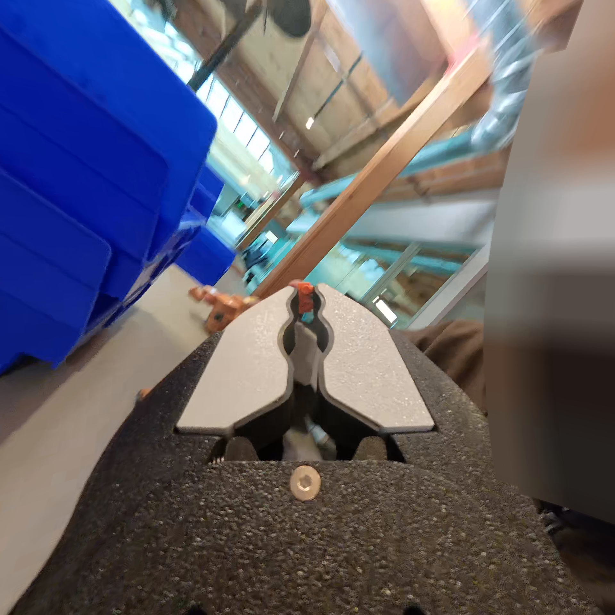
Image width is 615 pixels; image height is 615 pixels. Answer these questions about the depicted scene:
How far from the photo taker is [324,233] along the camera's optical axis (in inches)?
69.06

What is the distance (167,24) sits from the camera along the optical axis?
4.46 metres

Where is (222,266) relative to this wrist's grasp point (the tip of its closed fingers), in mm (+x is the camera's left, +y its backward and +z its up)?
(248, -609, 109)

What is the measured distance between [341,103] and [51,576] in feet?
16.57

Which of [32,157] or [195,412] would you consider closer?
[195,412]

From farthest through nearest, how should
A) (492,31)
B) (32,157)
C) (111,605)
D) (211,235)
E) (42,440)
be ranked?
(492,31), (211,235), (42,440), (32,157), (111,605)

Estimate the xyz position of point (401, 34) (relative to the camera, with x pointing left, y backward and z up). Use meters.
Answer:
(-0.616, -1.690, 1.788)

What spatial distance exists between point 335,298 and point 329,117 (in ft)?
17.82

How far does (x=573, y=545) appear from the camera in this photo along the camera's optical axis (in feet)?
0.67

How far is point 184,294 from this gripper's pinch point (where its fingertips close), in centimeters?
37.5

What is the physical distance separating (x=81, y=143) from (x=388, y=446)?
0.541 feet

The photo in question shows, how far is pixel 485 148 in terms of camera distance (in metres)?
1.87

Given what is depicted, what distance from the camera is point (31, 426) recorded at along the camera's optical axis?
135mm

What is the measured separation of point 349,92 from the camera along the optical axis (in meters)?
3.65

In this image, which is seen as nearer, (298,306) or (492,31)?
(298,306)

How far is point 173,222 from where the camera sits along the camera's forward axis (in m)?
0.13

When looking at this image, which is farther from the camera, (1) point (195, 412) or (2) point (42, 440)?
(2) point (42, 440)

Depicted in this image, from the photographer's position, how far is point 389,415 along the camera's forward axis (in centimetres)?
6.6

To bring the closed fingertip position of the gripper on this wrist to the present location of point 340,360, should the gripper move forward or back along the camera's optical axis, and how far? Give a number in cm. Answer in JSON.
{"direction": "back", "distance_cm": 6.2}

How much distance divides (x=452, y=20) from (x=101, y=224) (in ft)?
8.39

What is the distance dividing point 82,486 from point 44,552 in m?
0.03

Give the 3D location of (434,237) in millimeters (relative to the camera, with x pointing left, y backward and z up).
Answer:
(-1486, -3019, 823)

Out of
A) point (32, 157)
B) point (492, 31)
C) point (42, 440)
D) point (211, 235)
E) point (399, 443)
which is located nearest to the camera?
point (399, 443)

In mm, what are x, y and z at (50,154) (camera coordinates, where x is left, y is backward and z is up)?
(111, -111, 66)

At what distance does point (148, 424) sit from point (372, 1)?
249.4 cm

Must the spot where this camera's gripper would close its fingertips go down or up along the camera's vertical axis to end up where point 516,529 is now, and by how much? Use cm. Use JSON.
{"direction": "down", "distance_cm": 5.0}

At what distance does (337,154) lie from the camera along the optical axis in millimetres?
4636
